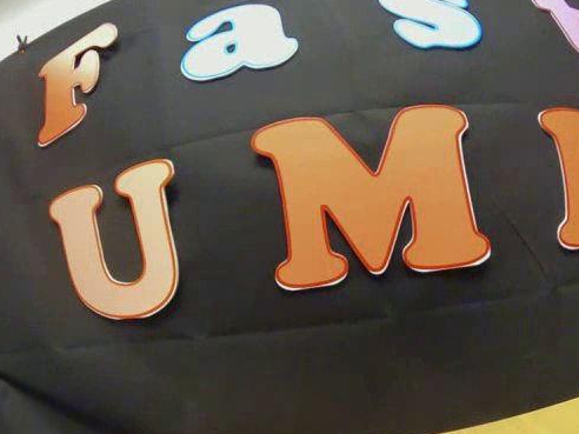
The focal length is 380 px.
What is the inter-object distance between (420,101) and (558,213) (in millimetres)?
360

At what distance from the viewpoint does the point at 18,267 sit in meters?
0.75

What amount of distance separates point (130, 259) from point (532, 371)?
888mm

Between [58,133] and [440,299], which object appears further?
[58,133]

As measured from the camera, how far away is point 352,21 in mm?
698

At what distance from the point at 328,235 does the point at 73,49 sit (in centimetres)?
92.0

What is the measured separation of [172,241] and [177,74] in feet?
1.39

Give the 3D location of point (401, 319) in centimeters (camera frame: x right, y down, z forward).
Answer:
(20.7, 20.3, 63.8)

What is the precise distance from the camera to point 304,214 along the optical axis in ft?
2.15

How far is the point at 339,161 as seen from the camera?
2.140 ft

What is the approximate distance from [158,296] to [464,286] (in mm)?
589

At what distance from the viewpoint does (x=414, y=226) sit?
24.77 inches

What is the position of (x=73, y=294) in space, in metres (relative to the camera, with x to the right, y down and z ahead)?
(-0.490, 0.177, 0.737)

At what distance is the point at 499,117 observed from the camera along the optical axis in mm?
635

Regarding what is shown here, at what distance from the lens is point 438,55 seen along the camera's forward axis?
66.1cm

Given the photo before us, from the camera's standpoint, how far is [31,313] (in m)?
0.73

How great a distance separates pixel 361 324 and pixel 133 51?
87.8 centimetres

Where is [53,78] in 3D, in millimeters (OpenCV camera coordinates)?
(-634, -489, 847)

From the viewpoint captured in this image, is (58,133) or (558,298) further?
(58,133)

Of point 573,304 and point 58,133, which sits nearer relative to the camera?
point 573,304

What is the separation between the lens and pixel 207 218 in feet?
2.28
